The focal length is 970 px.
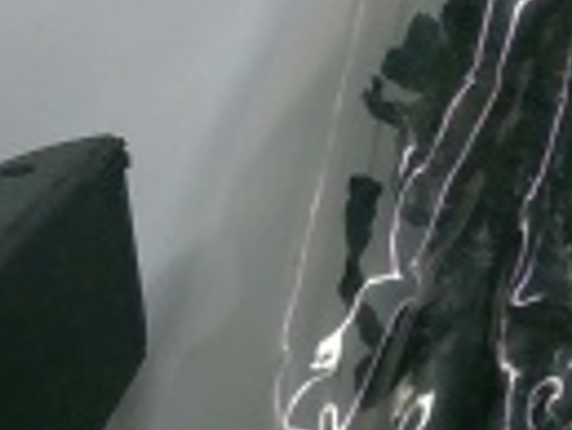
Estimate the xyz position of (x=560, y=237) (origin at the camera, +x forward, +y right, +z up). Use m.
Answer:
(0.091, 0.027, -0.002)

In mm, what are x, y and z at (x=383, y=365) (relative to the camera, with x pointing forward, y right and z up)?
(88, 9, -14)

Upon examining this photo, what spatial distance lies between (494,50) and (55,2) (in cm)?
5.5

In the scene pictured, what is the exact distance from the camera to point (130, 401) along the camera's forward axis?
0.347ft

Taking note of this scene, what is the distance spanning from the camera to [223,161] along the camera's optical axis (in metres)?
0.12

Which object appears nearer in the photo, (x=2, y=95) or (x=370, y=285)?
(x=370, y=285)

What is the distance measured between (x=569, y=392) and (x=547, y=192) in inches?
0.82

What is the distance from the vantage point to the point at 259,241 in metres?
0.12

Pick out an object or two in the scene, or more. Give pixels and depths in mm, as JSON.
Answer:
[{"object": "bag", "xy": [534, 37], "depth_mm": 103}]

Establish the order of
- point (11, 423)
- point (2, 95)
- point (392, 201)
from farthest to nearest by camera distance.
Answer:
point (2, 95) > point (392, 201) > point (11, 423)

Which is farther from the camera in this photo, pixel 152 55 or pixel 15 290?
pixel 152 55

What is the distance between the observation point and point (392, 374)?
0.288 ft

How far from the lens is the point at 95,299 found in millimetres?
88

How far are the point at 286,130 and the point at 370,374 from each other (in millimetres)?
42

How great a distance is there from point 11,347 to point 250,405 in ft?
0.12

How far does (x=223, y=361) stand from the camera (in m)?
0.11

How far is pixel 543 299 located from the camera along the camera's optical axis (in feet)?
0.29

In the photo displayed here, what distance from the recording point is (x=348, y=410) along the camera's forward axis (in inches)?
3.46
